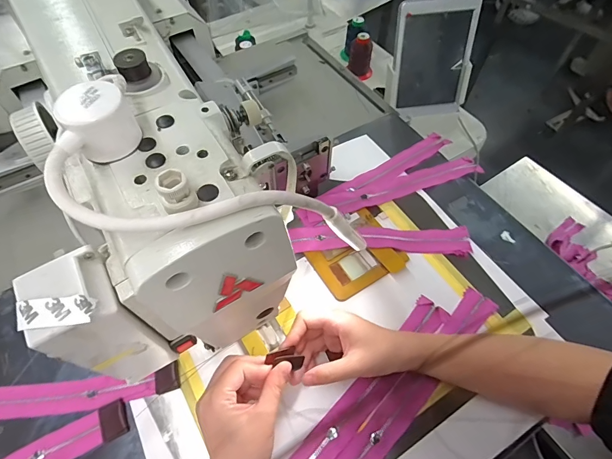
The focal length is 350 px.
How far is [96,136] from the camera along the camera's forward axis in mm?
206

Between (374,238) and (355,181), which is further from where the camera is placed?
(355,181)

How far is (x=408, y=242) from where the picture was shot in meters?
0.49

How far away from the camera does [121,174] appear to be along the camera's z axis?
216mm

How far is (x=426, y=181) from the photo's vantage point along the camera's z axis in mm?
547

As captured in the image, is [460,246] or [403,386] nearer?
[403,386]

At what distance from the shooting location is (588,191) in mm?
1959

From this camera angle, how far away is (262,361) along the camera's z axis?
13.68 inches

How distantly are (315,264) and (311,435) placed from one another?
192 millimetres

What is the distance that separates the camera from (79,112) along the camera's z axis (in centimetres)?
19.9

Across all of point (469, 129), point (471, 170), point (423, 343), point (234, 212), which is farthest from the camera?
point (469, 129)

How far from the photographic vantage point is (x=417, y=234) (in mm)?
495

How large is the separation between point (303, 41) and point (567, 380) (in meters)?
0.74

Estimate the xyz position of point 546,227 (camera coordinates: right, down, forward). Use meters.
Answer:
(0.563, -0.005, 0.855)

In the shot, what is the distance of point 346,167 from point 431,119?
333 millimetres

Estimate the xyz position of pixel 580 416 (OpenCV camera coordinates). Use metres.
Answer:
(0.258, 0.176, 0.347)

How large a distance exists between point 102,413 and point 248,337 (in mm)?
172

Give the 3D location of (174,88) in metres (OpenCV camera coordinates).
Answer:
(-0.101, -0.107, 0.265)

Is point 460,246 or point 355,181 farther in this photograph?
point 355,181

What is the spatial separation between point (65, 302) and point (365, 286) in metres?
0.34

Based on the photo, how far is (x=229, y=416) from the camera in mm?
299

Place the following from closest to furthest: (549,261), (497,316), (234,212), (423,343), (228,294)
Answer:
(234,212) → (228,294) → (423,343) → (497,316) → (549,261)

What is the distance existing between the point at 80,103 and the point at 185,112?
2.59 inches
